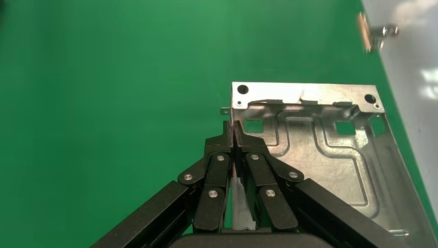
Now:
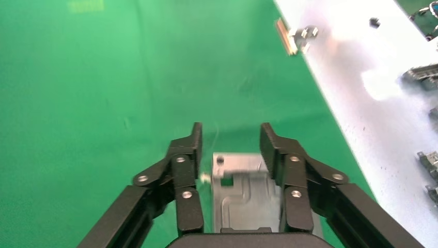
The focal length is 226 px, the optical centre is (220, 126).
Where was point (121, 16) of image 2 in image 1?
out of view
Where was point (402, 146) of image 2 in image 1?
out of view
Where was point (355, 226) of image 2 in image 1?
on the gripper
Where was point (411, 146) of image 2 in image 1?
out of view
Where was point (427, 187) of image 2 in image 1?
out of view
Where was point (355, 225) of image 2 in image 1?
on the gripper
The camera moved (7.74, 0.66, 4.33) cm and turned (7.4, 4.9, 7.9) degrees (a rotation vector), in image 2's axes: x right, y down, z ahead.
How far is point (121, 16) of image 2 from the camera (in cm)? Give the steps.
Same point in image 1: out of view, so can't triangulate
Depth ≈ 33.0 cm
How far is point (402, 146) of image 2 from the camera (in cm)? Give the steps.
Same point in image 1: out of view, so can't triangulate
Depth ≈ 30.5 cm
